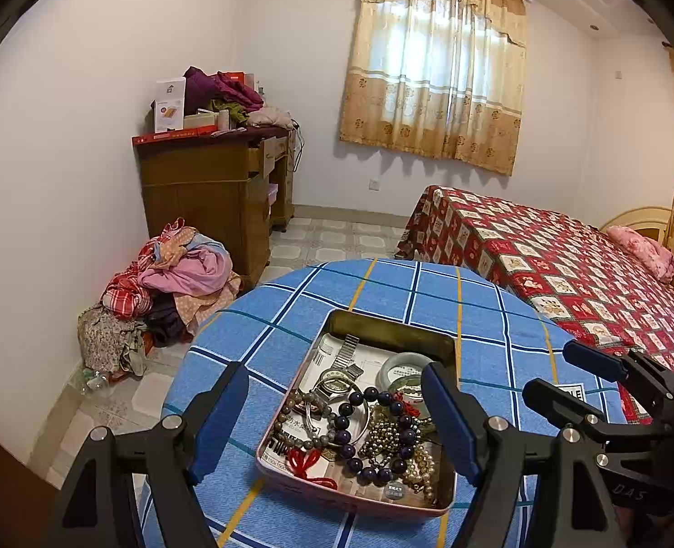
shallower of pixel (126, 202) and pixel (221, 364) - Pixel (221, 364)
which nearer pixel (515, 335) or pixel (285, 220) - Pixel (515, 335)
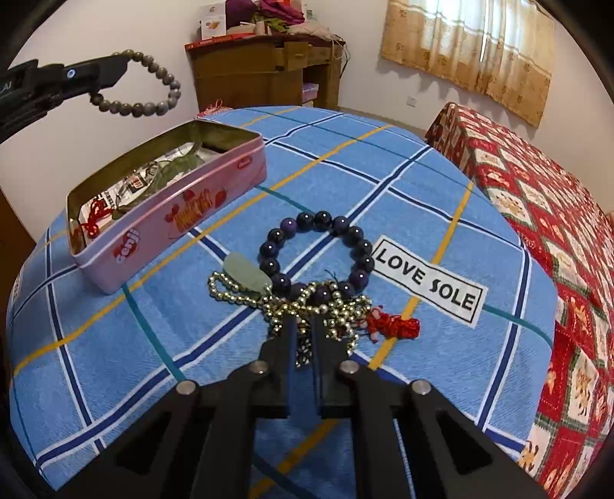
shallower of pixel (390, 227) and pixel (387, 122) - Pixel (390, 227)
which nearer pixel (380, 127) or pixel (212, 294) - Pixel (212, 294)
